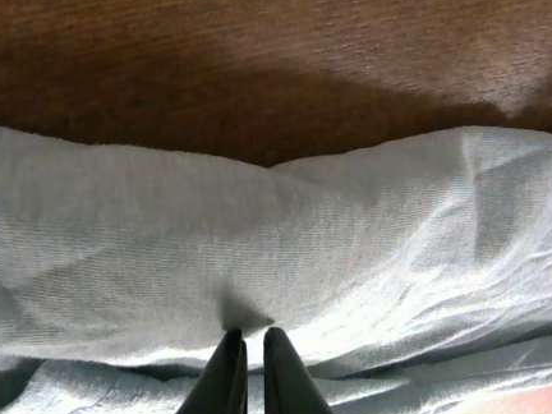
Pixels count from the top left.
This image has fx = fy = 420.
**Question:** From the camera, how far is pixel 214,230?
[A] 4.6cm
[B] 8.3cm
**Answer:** [B]

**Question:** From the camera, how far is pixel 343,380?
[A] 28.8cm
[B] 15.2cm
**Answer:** [B]

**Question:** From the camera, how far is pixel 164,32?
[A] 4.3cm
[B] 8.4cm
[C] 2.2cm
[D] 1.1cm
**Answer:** [B]

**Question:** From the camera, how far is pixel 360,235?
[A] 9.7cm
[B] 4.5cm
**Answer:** [A]

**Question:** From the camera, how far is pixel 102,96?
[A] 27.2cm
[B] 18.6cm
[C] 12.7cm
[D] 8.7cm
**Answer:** [D]

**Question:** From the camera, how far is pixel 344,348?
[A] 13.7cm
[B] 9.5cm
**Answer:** [A]

